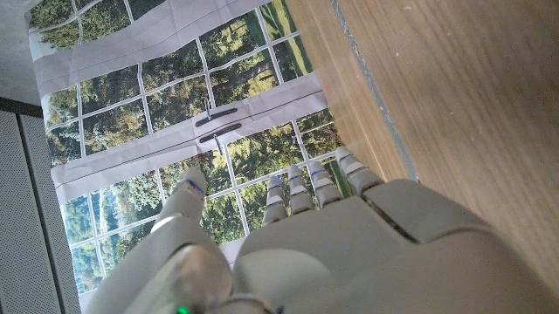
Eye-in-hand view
**Question:** What's the spatial distance between the spot at pixel [279, 30] and the spot at pixel [491, 168] (centimetres)? Answer in JSON.
**Answer:** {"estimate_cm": 56.9}

**Question:** Depth of the spot at pixel [491, 168] from the viewer (centimetres)? Answer in JSON.
**Answer:** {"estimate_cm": 13.4}

**Question:** how far away is the spot at pixel [96, 119] from the camera in this shot
Measure in centimetres. Answer in JSON.
**Answer:** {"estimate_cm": 57.9}

**Question:** How far away does the spot at pixel [101, 262] sit from the point where this was shot (centimetres)? Answer in JSON.
**Answer:** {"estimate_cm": 51.7}

**Question:** Is the spot at pixel [279, 30] or is the spot at pixel [443, 187] the farther one from the camera? Answer in JSON.
**Answer:** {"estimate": "spot at pixel [279, 30]"}

